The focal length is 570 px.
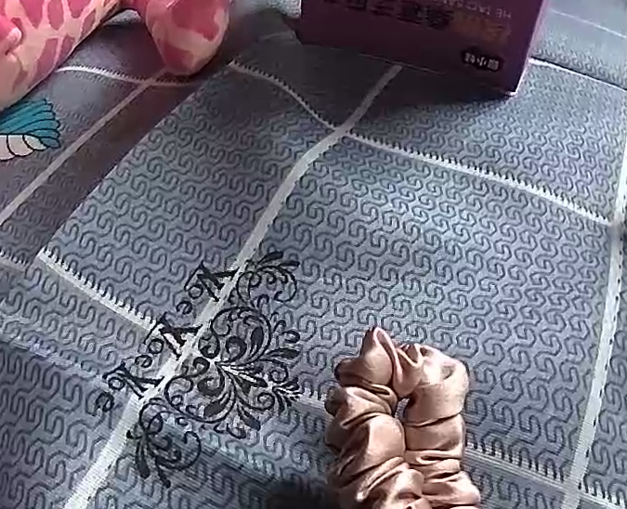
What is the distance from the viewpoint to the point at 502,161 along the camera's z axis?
0.202 m

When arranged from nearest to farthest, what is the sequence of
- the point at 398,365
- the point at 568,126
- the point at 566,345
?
1. the point at 398,365
2. the point at 566,345
3. the point at 568,126

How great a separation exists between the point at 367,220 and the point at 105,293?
8.1cm

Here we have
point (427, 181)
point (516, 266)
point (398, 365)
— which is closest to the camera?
point (398, 365)

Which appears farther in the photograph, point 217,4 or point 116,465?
point 217,4

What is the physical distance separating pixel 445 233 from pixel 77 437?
120 mm

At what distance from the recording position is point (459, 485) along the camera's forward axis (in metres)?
0.101

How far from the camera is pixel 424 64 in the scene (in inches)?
9.60

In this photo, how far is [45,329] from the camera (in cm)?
14.3

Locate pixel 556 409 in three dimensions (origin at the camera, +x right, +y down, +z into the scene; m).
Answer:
(0.062, 0.038, 0.132)

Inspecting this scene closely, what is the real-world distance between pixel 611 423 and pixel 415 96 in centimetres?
15.4

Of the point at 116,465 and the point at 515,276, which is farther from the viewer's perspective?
the point at 515,276

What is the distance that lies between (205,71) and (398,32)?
8.2cm

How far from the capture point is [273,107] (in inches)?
8.06

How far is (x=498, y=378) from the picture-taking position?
139 mm

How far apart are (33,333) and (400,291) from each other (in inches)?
4.03

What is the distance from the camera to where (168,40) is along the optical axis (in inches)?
8.97

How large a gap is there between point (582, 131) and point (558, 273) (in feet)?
0.282

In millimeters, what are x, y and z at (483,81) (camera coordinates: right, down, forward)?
(70, -79, 237)

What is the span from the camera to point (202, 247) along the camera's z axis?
16.8cm

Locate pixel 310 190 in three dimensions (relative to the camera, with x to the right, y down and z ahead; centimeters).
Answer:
(-0.1, -2.0, 18.1)

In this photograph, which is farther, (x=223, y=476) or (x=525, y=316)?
(x=525, y=316)

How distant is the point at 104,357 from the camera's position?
0.138m
